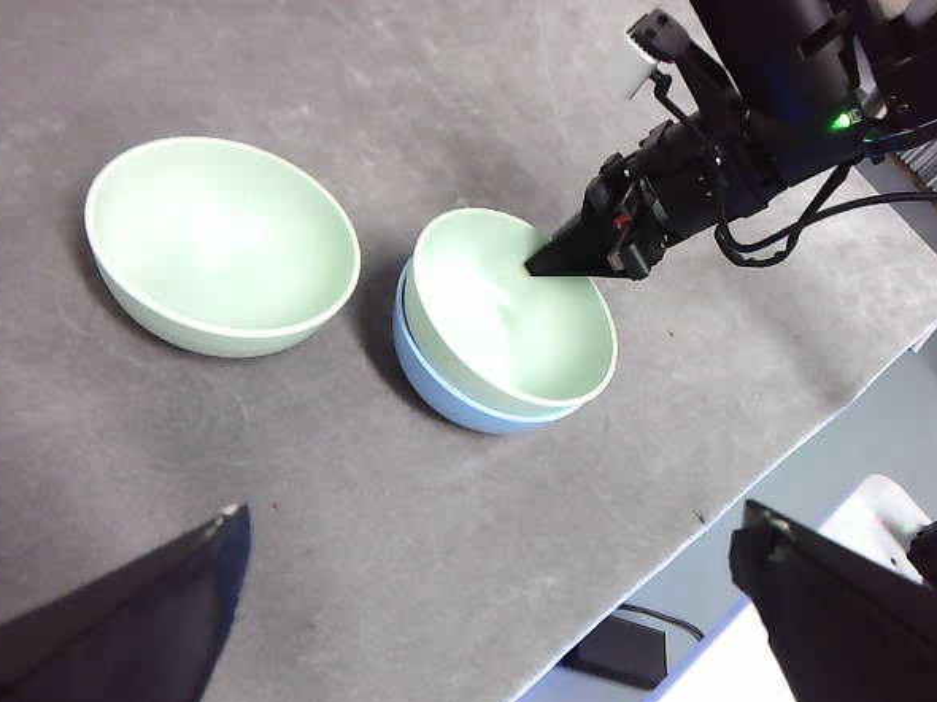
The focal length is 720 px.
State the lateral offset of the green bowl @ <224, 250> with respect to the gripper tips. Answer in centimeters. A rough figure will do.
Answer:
From here, 16 centimeters left.
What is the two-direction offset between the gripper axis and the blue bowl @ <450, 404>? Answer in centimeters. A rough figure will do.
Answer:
Move 3 centimeters left and 8 centimeters down.
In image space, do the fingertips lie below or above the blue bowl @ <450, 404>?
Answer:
The fingertips appear below the blue bowl @ <450, 404> in the photo.
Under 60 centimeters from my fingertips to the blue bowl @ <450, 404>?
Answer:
Yes
